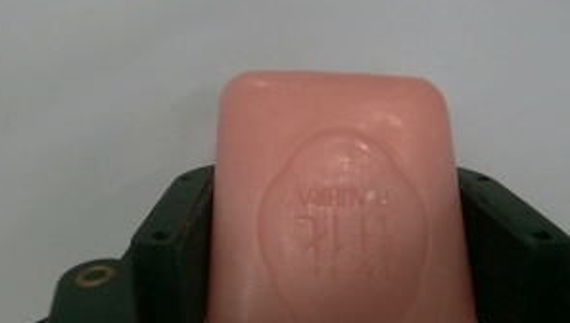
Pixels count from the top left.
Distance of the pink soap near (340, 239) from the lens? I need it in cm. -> Around 7.2 centimetres
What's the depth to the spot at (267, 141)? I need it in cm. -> Around 7.6 centimetres
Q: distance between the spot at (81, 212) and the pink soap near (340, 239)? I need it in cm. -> Around 7.2 centimetres
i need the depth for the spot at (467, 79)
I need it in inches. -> Around 5.0 inches
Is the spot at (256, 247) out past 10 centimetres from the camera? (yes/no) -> No
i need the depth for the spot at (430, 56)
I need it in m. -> Around 0.129 metres
